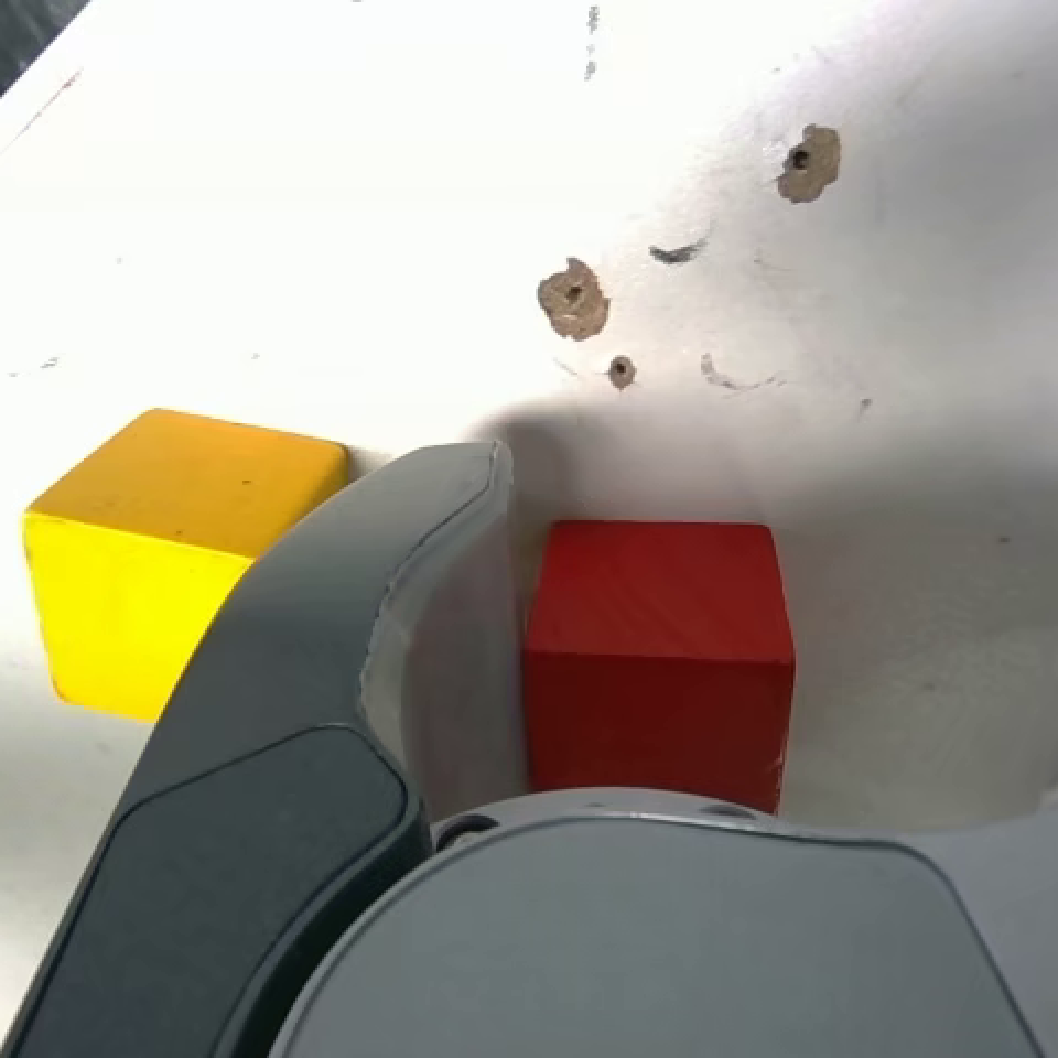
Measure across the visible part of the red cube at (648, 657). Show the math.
Physical size ≈ 3.7 cm
Endpoints: (525, 647), (791, 670)
Size in pixels = sqrt((791 - 525)^2 + (670 - 647)^2) = 267 px
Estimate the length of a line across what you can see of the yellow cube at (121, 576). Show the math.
Physical size ≈ 5.2 cm
Endpoints: (51, 665), (242, 426)
Size in pixels = sqrt((242 - 51)^2 + (665 - 426)^2) = 306 px
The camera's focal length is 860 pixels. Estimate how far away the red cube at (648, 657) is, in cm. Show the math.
Depth = focal length * physical size / size in pixels = 860 * 3.7 / 267 = 11.9 cm
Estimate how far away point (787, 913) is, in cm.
5.4
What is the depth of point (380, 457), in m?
0.16
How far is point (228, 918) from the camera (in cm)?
6.2
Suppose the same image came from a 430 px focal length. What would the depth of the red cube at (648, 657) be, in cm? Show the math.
Depth = focal length * physical size / size in pixels = 430 * 3.7 / 267 = 6.0 cm
